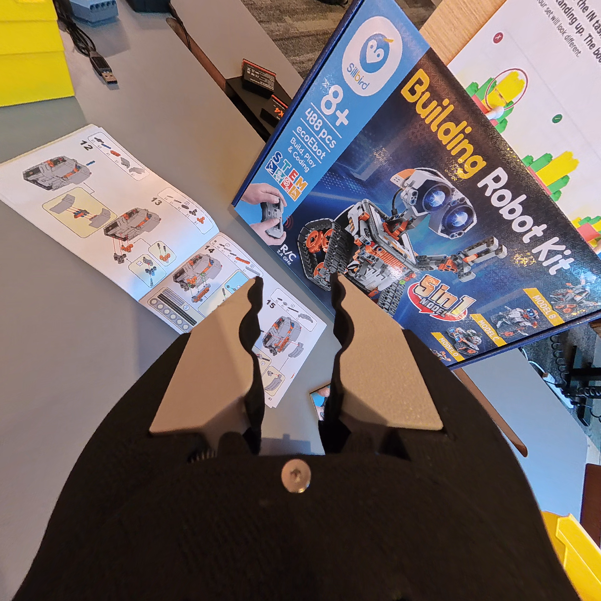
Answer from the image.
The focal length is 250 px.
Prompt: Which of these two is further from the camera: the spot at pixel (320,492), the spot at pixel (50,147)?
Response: That would be the spot at pixel (50,147).

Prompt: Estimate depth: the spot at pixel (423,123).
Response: 20.2 centimetres from the camera.

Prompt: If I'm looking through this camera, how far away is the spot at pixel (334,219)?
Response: That's 26.6 centimetres.

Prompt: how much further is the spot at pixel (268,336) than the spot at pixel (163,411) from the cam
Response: The spot at pixel (268,336) sits 23.9 centimetres further back.

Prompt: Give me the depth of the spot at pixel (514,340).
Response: That's 25.2 centimetres.

